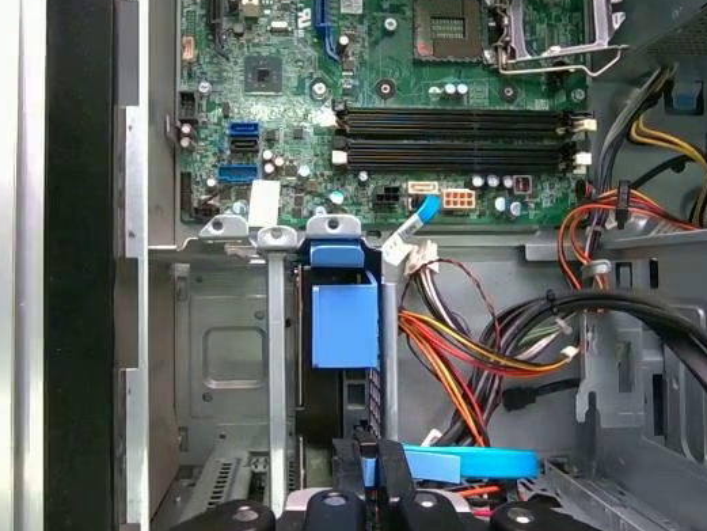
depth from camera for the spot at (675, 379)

11 inches

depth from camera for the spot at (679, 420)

11 inches

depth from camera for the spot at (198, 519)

4 inches

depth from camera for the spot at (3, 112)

12 inches

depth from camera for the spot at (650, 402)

11 inches

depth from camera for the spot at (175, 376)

12 inches

